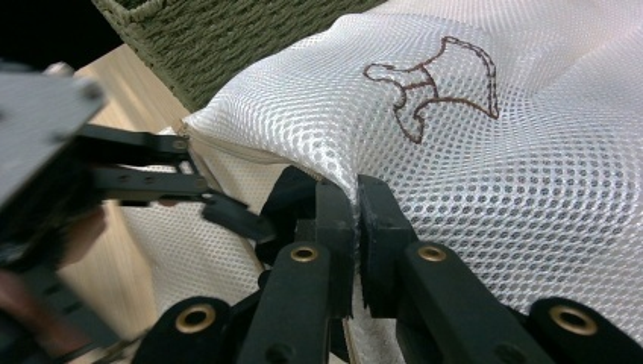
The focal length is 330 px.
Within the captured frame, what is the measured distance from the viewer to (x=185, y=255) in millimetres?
248

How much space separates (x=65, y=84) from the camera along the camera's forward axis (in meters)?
0.09

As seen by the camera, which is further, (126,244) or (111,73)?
(111,73)

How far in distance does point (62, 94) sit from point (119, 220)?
225 millimetres

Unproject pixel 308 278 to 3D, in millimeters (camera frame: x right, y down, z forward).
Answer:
(-2, 19, 66)

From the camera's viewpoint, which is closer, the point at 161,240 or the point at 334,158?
the point at 334,158

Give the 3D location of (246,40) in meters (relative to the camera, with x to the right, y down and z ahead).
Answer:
(-0.064, -0.125, 0.286)

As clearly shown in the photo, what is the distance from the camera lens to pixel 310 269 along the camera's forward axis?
6.8 centimetres

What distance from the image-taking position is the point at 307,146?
12.4 cm

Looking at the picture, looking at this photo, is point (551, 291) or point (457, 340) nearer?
point (457, 340)

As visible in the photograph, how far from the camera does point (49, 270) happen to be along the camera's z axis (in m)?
0.12

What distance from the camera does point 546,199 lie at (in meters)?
0.11

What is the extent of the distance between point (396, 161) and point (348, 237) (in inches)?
2.96

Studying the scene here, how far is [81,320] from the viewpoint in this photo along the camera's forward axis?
0.421ft

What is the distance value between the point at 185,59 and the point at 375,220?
0.801ft

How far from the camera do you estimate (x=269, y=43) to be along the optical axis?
0.985 ft

